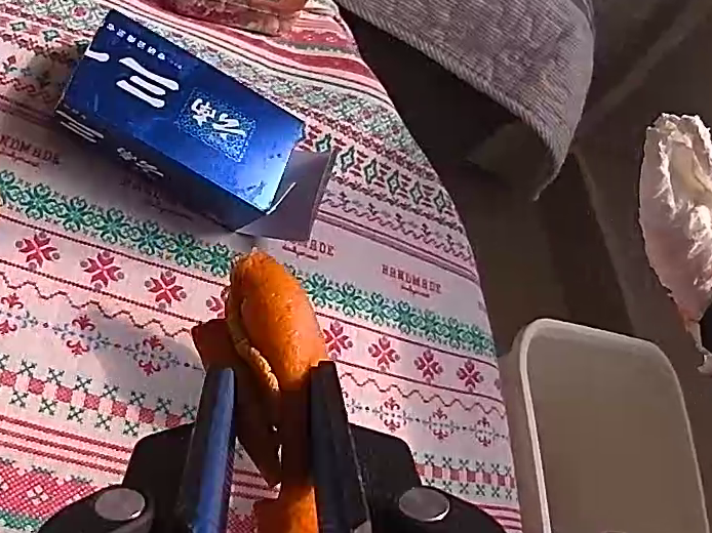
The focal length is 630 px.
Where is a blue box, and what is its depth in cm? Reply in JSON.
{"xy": [169, 136], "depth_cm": 25.9}
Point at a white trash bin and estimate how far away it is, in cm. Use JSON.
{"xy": [600, 455], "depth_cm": 47.1}
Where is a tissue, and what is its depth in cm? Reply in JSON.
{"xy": [697, 207], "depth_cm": 15.9}
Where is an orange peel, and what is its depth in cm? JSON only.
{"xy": [276, 329], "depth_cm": 11.8}
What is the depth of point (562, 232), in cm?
90.3
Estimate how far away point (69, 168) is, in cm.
27.7
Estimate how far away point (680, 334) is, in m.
0.690
